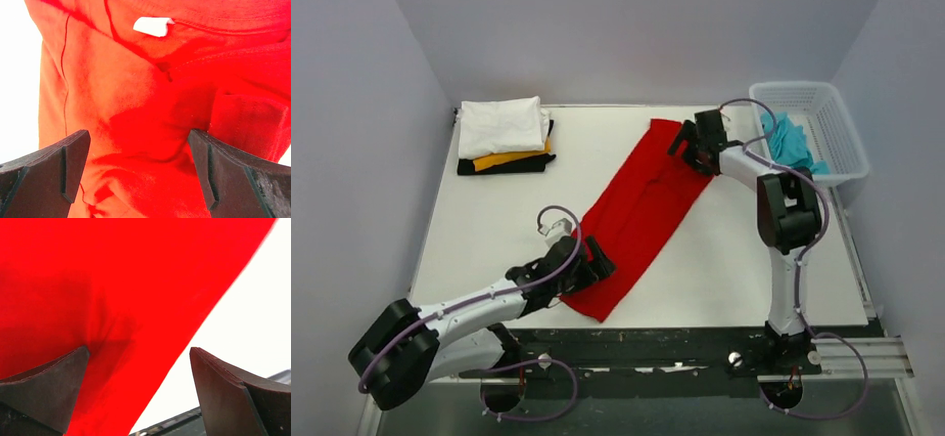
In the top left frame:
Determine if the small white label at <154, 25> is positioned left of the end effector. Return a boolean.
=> false
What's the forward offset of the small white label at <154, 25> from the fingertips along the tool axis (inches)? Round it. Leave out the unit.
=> 2
